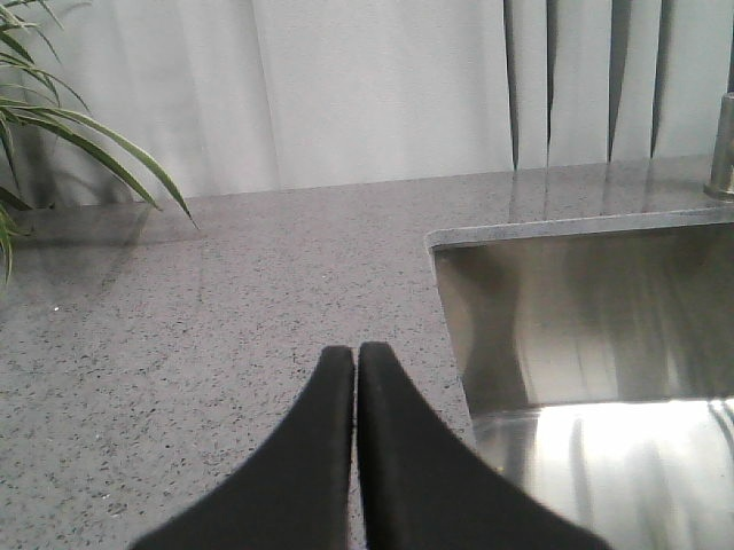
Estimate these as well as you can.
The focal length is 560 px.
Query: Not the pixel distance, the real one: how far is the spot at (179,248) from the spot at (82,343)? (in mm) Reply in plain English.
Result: The vector from the spot at (179,248) to the spot at (82,343) has a length of 161mm.
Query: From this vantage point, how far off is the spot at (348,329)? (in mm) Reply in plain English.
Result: The distance from the camera to the spot at (348,329) is 362mm.
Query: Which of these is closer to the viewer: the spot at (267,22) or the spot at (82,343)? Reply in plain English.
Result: Of the spot at (267,22) and the spot at (82,343), nearest the camera position is the spot at (82,343).
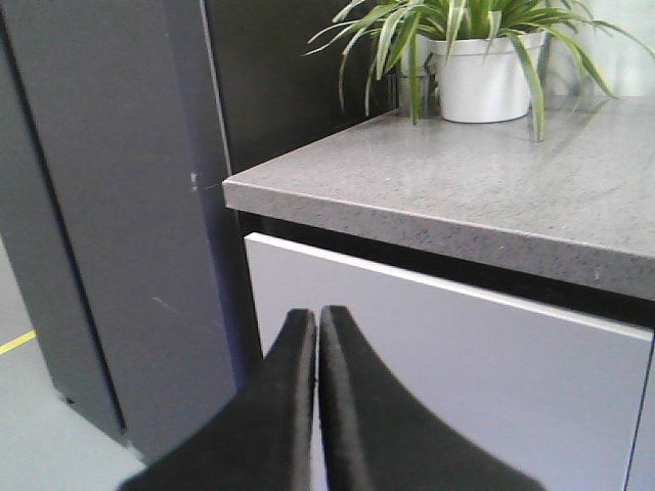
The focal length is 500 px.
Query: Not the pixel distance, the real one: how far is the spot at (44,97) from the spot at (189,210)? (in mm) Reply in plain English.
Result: The vector from the spot at (44,97) to the spot at (189,210) has a length of 401mm.
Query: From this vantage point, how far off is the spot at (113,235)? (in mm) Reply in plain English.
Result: The distance from the camera to the spot at (113,235) is 943mm.
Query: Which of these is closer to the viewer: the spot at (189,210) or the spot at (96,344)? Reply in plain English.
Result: Of the spot at (189,210) and the spot at (96,344), nearest the camera position is the spot at (189,210).
